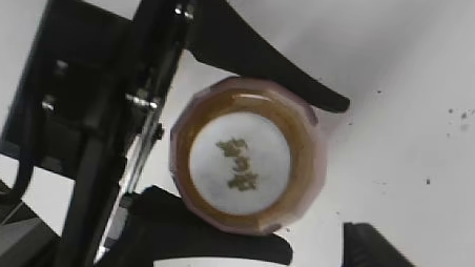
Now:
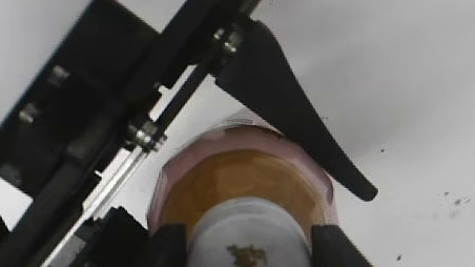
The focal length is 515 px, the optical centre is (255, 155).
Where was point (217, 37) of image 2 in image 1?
[178, 11]
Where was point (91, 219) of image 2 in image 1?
[128, 191]
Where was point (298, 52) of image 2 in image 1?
[277, 29]
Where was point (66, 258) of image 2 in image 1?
[118, 226]
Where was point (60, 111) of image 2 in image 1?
[71, 95]
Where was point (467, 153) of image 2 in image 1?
[457, 68]
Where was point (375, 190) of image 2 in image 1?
[350, 97]
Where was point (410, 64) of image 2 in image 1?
[378, 7]
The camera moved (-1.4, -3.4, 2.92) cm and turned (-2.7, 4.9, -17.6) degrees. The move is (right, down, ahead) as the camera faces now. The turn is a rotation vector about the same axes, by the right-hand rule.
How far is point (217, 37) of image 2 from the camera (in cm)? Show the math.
Match in image 1: (178, 11)
Lens distortion: small
Corrected for the turn = (178, 11) rotated by (2.7, -4.9, 17.6) degrees = (184, -41)
Disparity in y = -41 − 37 = -78 px
Pixels from centre = -41 − 155 = -196 px
Depth = (focal length × move down − pixels from centre × move ahead) / disparity = (515 × (-3.4) − (-196) × 2.92) / (-78) = (-1751 − (-572.32)) / (-78) = -1178.68 / (-78) = 15.1 cm
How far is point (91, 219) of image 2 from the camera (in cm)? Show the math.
Match in image 1: (128, 191)
Lens distortion: small
Corrected for the turn = (128, 191) rotated by (2.7, -4.9, 17.6) degrees = (80, 120)
Disparity in y = 120 − 219 = -99 px
Pixels from centre = 120 − 155 = -35 px
Depth = (focal length × move down − pixels from centre × move ahead) / disparity = (515 × (-3.4) − (-35) × 2.92) / (-99) = (-1751 − (-102.2)) / (-99) = -1648.8 / (-99) = 16.7 cm
